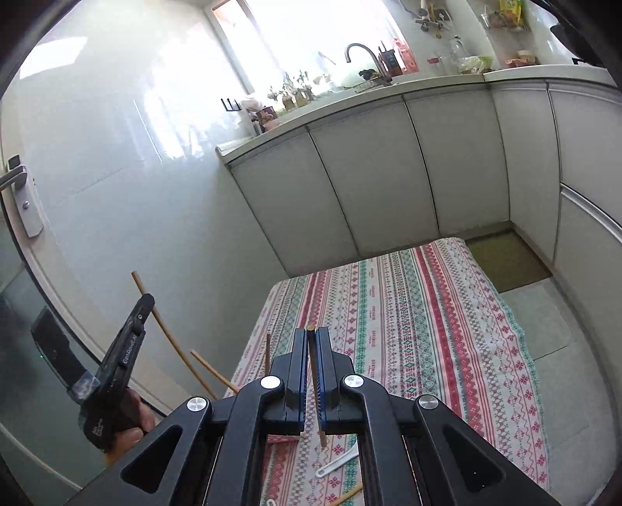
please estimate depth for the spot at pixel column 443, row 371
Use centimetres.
about 32.9 cm
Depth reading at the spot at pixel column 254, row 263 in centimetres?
about 103.5 cm
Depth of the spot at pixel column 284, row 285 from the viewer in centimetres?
about 75.8 cm
